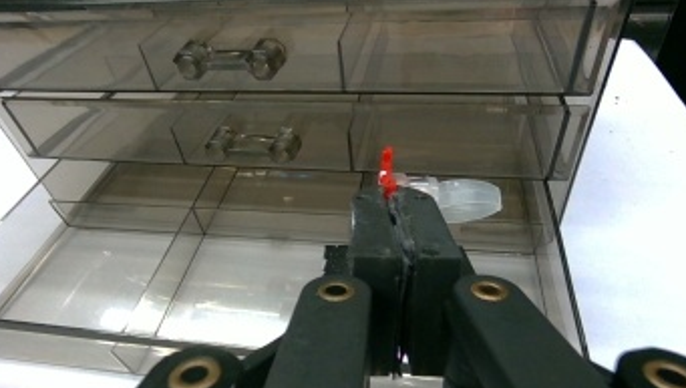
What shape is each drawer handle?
A bar with a knob at each end
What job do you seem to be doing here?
Moving a small item into or out of a drawer
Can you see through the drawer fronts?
Yes, they're see-through
Does the gap between the lens and the bottom drawer @ column 107, row 292 exceed 0.11 m? Write 1 for yes and 0 for no.
1
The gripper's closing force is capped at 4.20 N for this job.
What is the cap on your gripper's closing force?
4.20 N
